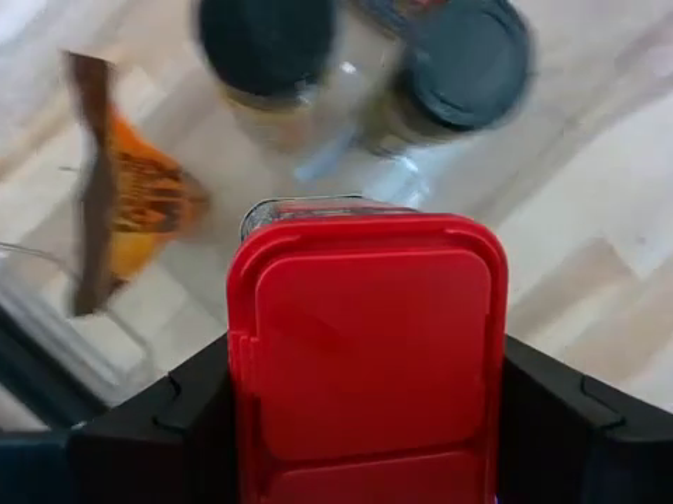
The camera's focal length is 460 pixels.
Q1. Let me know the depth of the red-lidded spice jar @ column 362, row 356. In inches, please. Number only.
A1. 2.8

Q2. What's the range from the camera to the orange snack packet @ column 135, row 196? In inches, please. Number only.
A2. 6.7

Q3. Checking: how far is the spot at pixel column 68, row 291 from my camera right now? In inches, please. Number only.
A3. 9.8

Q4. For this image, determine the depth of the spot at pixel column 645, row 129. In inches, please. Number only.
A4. 10.5

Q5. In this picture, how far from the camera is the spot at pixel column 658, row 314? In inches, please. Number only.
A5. 11.0

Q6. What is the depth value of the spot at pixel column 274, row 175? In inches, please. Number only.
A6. 9.9

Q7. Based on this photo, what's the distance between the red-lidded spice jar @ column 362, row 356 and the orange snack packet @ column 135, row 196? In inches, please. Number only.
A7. 5.2

